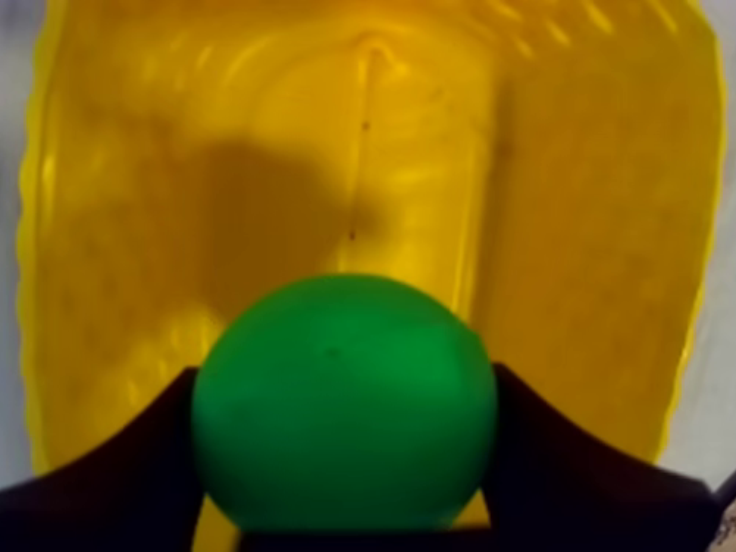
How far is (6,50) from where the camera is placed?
230 millimetres

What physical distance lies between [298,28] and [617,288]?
0.15 meters

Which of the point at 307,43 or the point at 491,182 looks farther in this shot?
the point at 491,182

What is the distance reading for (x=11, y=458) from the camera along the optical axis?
26.9 cm

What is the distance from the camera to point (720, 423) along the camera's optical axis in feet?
0.92

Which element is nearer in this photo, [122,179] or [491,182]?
[122,179]

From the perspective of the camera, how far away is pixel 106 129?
160 millimetres

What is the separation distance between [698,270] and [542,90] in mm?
98

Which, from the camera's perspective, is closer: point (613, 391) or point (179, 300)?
point (613, 391)

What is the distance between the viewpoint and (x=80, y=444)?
15.5 cm

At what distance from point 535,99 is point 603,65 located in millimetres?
43

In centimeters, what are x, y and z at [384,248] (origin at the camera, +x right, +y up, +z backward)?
(0.7, 1.2, -24.2)

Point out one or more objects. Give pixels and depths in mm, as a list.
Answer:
- yellow basket (575, 220): 202 mm

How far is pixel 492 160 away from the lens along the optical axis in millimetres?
236

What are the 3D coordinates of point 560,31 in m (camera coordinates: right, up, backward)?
(0.069, 0.086, -0.179)

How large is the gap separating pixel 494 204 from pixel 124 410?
17.0 cm

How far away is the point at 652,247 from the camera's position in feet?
0.54

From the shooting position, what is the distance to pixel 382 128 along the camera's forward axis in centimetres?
22.8
